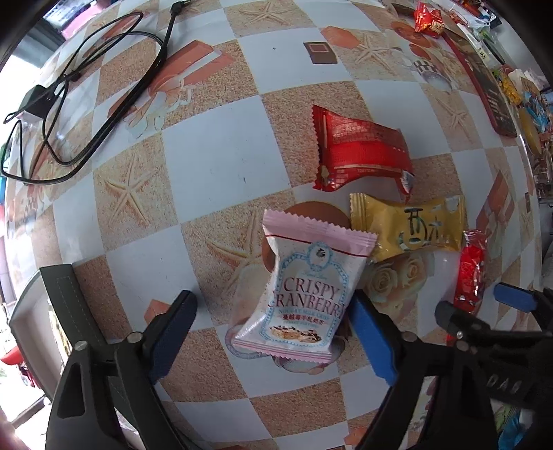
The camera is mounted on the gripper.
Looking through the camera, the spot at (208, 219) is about 116 millimeters away.
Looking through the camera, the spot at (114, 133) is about 112 millimeters away.
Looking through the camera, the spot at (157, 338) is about 68 millimeters away.
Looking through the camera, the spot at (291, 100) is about 112 millimeters away.
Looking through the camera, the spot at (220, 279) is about 118 millimeters away.
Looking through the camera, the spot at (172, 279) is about 117 millimeters away.
